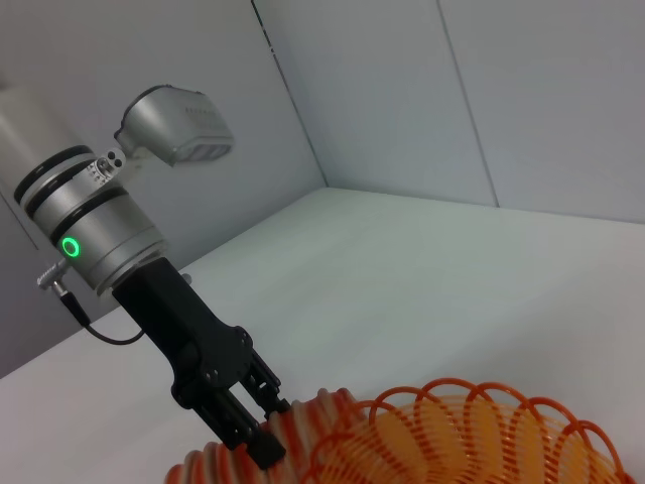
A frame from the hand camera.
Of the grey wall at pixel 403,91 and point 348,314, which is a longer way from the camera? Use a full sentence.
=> Measured from the camera, the farther of the grey wall at pixel 403,91 and point 348,314 is the grey wall at pixel 403,91.
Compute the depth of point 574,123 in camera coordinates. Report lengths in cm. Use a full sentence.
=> Point 574,123 is at a depth of 54.8 centimeters.
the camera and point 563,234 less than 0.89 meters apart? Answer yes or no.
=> yes
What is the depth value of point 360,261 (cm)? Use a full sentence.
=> The distance from the camera to point 360,261 is 73.2 centimeters.
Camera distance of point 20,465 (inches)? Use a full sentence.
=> In camera coordinates, point 20,465 has a depth of 24.5 inches.
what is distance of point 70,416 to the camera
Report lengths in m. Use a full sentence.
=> The camera is separated from point 70,416 by 0.674 meters.
